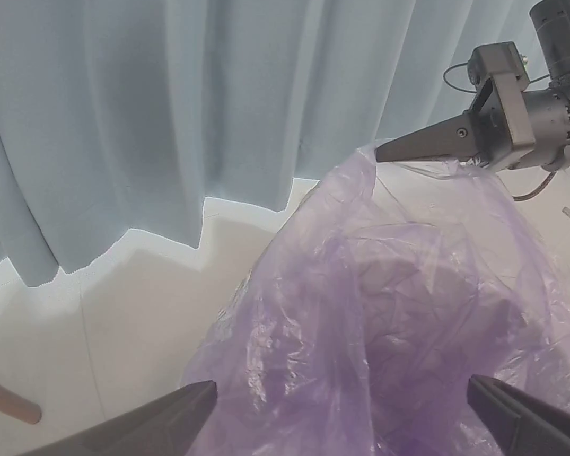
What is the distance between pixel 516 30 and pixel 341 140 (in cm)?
74.4

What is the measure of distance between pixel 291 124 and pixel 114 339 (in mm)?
415

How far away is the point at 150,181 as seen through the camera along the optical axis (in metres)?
0.39

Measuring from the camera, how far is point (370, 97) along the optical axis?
0.50 metres

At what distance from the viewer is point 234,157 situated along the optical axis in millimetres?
497

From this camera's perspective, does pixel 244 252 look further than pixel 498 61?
Yes

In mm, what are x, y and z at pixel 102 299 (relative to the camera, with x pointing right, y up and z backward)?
(-288, -104, -387)

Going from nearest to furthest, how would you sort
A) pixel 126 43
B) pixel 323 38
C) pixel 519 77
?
pixel 519 77
pixel 126 43
pixel 323 38

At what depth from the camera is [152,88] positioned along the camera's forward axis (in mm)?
297

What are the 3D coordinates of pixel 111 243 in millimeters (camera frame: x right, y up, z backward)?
(-294, -22, -434)

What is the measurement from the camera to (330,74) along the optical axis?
0.49 metres

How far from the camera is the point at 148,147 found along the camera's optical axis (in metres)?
0.36

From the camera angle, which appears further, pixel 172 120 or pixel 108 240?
pixel 108 240

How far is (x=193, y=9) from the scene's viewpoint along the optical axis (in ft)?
1.00

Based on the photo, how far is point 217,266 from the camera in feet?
1.51

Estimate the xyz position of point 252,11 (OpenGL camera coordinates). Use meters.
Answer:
(-0.057, 0.307, -0.340)

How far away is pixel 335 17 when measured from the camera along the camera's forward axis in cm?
42.3

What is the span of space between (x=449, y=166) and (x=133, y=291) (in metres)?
0.45

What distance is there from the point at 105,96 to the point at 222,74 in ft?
0.58

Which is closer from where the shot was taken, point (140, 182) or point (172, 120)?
point (172, 120)

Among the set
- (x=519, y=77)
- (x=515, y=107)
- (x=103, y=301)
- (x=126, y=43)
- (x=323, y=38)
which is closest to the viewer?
(x=515, y=107)

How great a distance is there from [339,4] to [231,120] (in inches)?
11.14

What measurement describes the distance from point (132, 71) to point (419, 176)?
0.34 metres
